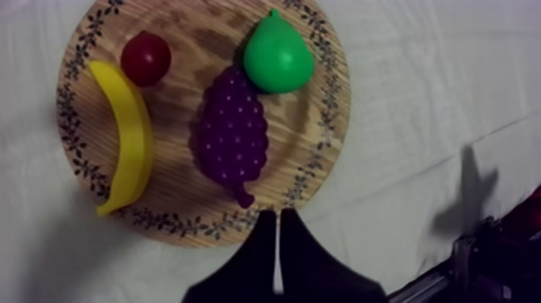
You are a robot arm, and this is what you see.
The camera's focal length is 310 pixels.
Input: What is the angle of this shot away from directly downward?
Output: ~14°.
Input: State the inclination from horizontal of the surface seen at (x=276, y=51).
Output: ~22°.
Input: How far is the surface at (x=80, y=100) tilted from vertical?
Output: ~85°.
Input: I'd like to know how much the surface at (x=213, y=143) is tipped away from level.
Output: ~15°.
